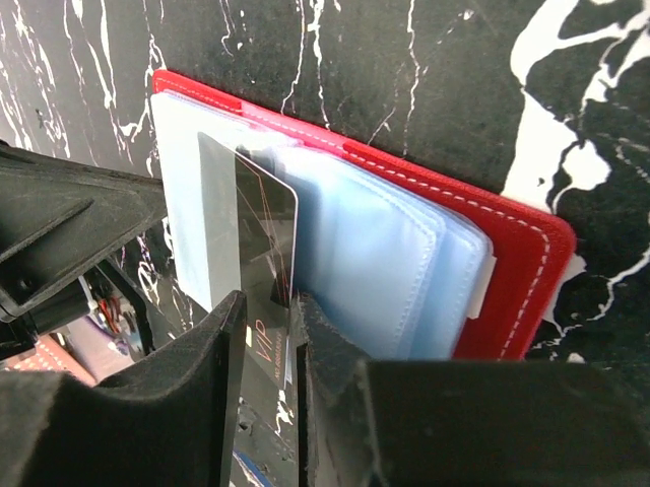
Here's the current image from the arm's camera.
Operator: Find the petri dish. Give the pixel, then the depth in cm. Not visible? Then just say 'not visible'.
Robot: not visible
Operator: How far apart, point to point, are point (200, 76) and the pale sheet at (188, 202)? Not visible? Then just say 'not visible'.
Robot: roughly 4.6 cm
Operator: Range to point (399, 233)?
Robot: roughly 10.2 cm
Operator: Locate the dark credit card with one point. Not visible? Then just say 'not visible'.
Robot: (267, 227)
Operator: how far apart point (24, 24) and point (238, 24)
Robot: roughly 22.4 cm
